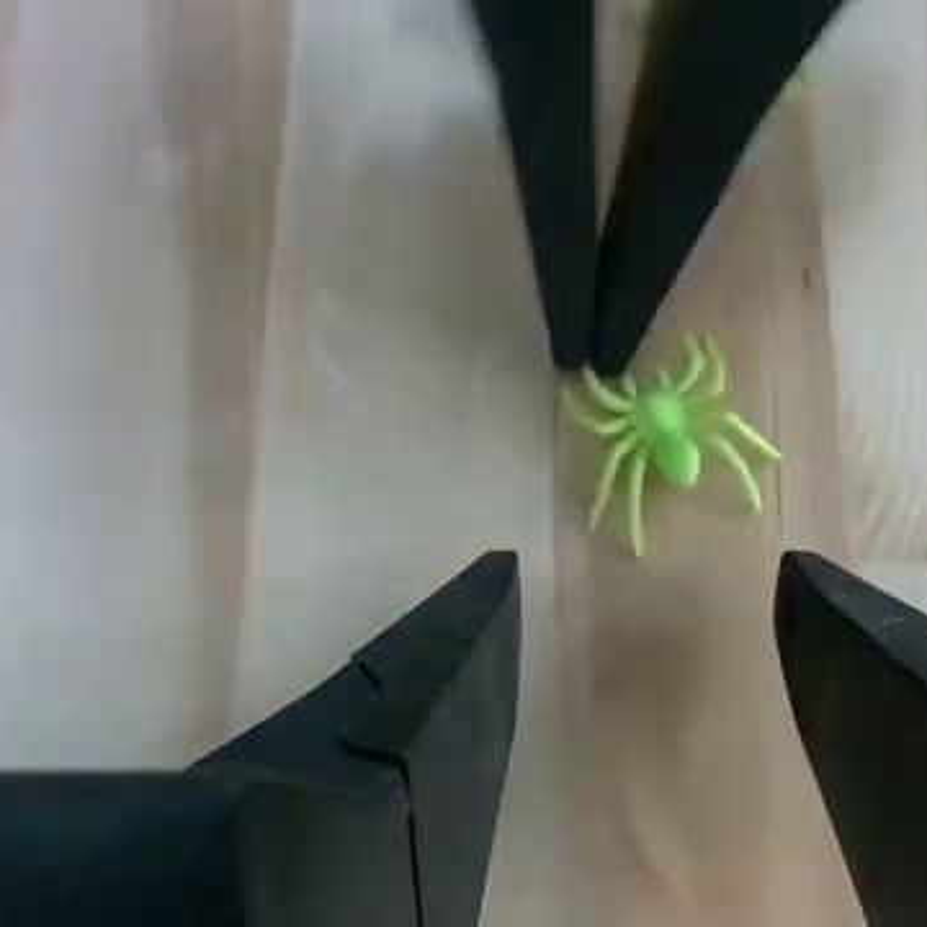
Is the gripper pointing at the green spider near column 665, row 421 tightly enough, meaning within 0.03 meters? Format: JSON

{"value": true}

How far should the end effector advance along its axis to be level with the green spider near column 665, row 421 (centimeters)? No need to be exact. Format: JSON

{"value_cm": 3}

